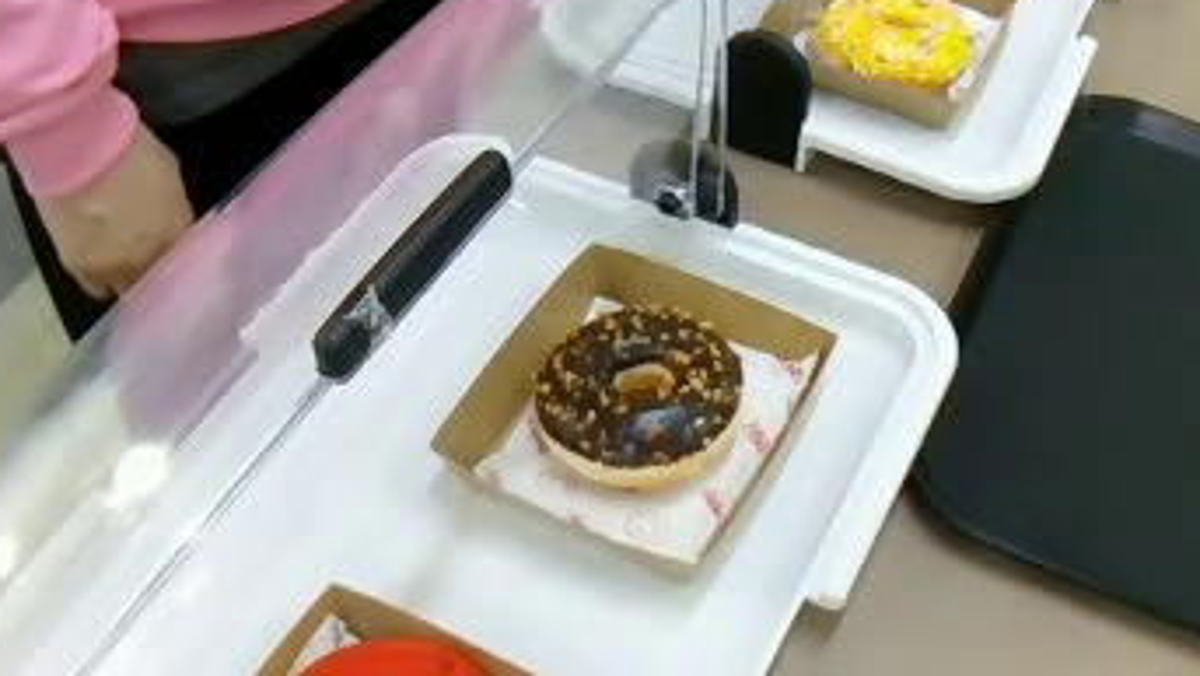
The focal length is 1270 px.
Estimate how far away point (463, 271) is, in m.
0.636
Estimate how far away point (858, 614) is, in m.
0.516
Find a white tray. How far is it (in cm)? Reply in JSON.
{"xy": [991, 155], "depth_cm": 68.7}
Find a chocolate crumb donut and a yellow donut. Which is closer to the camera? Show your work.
Chocolate crumb donut: at (634, 401), depth ≈ 54.8 cm
Yellow donut: at (883, 33), depth ≈ 71.9 cm
Depths: 54.8 < 71.9
Closer: chocolate crumb donut
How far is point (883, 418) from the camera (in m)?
0.567
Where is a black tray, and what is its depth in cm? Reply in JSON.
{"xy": [1187, 422], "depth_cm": 58.0}
